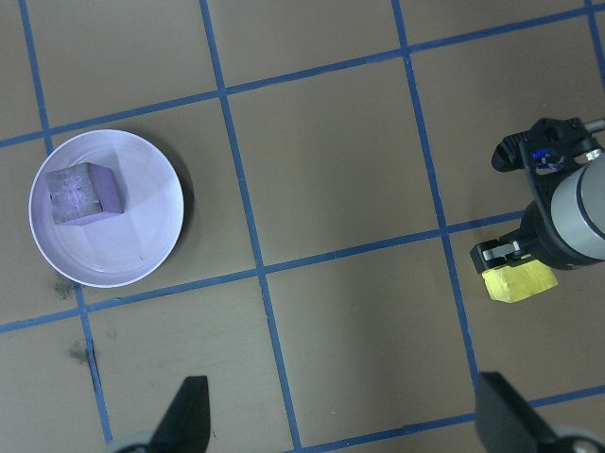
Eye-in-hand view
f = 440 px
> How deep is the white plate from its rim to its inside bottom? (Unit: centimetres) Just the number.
2.2
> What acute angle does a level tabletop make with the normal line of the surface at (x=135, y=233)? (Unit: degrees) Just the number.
89
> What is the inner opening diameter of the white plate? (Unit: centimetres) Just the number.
18.4
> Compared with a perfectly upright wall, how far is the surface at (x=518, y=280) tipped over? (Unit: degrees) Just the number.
88
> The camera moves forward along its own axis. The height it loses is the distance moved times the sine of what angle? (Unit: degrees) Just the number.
87
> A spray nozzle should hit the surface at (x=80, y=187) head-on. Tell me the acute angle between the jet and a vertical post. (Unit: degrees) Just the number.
2
